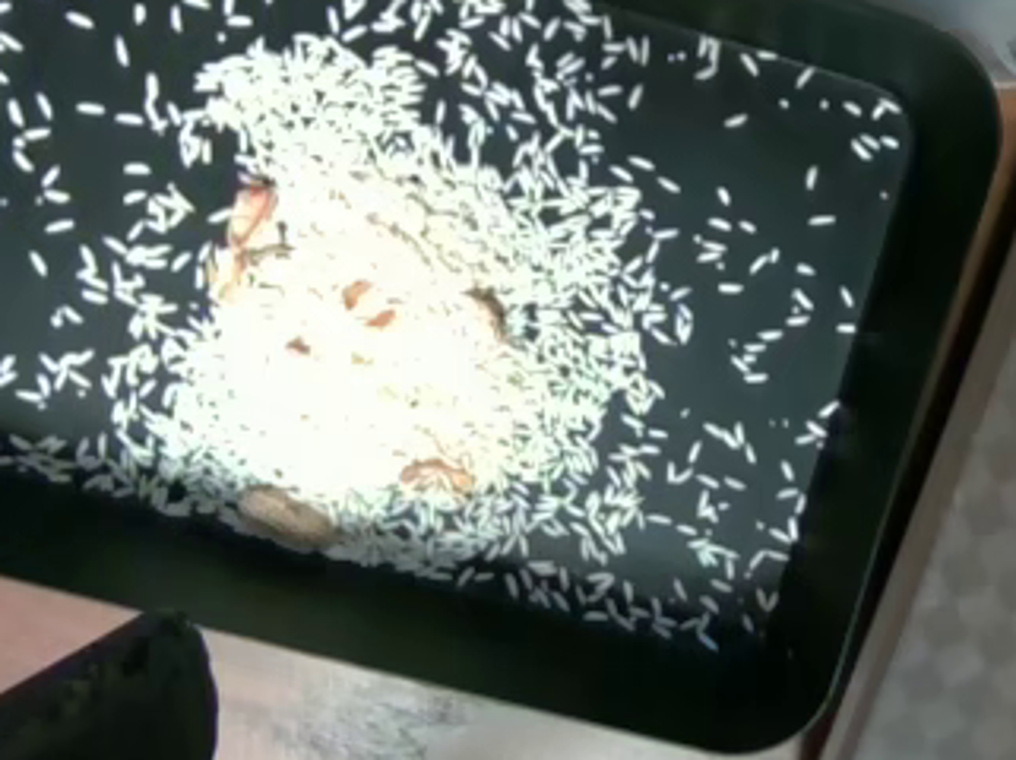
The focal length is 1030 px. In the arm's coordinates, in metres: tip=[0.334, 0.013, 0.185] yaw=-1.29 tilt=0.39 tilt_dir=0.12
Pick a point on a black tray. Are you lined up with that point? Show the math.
Black tray: pixel (821, 574)
Where the gripper would land: (612, 367)
Gap right in the picture ≈ 0.059 m
Gap up in the picture ≈ -0.056 m
Picture right, in the arm's axes = (cos(yaw), sin(yaw)) = (cos(-1.29), sin(-1.29)) = (0.277, -0.961)
Picture up, in the arm's axes = (-sin(yaw), cos(yaw)) = (0.961, 0.277)
Move = gap right · picture right + gap up · picture up = 0.059 · (0.277, -0.961) + (-0.056) · (0.961, 0.277) = (-0.037, -0.072) m
Target = tip + move = (0.334, 0.013) + (-0.037, -0.072) = (0.297, -0.059) m
Length of the move = √((-0.037)² + (-0.072)²) = 0.081 m
Lined up (within 0.02 m)? 0.081 ≥ 0.02, so no
